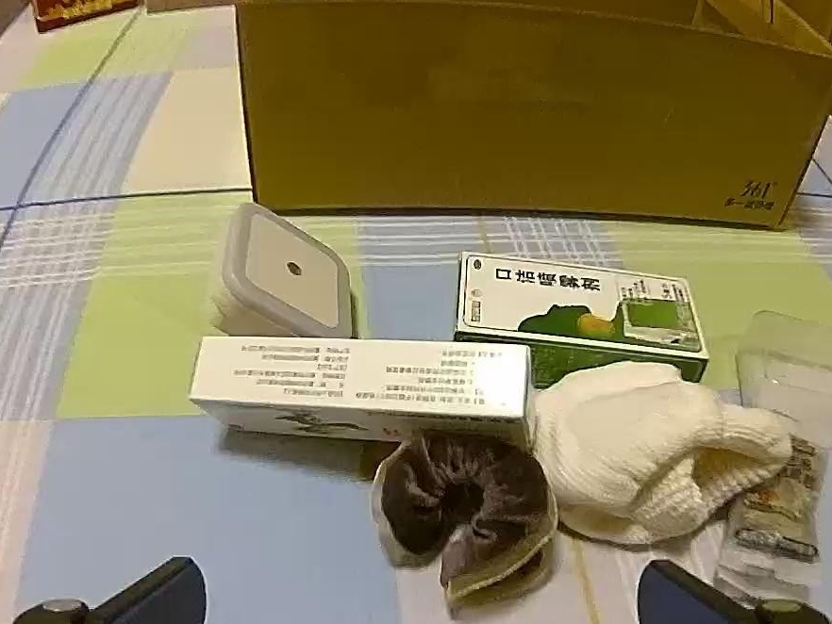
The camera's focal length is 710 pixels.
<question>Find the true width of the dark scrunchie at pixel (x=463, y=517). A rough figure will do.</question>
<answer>Around 6 cm across.</answer>
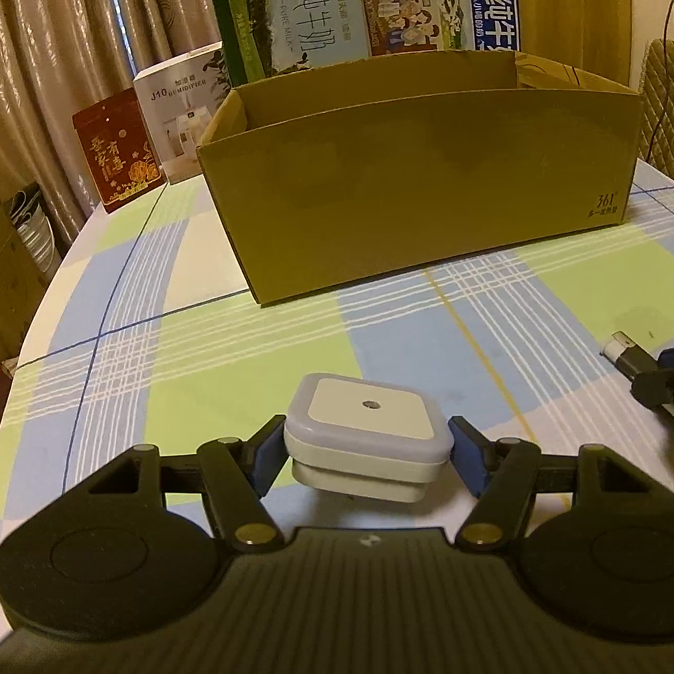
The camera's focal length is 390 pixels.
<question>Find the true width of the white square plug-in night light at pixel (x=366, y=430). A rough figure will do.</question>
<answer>Around 5 cm across.</answer>
